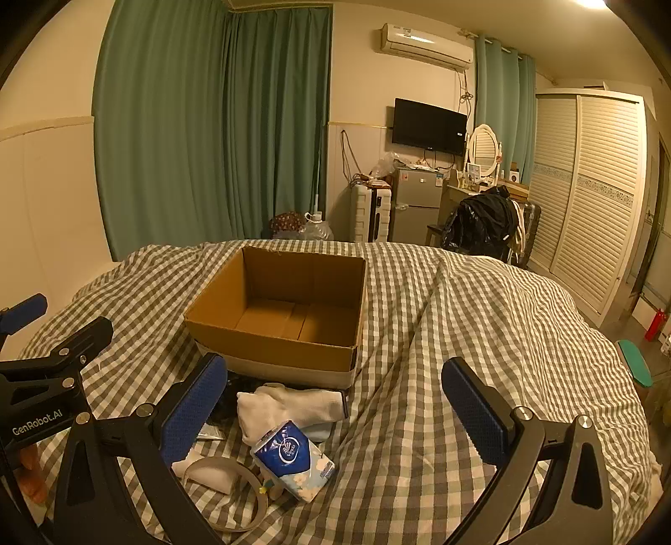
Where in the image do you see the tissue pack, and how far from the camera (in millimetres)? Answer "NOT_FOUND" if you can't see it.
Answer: (x=296, y=459), 193 millimetres
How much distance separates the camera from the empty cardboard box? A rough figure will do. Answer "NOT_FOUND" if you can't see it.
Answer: approx. 466 millimetres
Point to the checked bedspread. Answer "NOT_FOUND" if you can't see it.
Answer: (x=461, y=336)
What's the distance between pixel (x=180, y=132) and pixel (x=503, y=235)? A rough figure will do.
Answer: approx. 2007 millimetres
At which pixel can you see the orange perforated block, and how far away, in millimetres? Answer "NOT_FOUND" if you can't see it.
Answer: NOT_FOUND
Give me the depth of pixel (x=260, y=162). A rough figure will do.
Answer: approx. 2181 millimetres
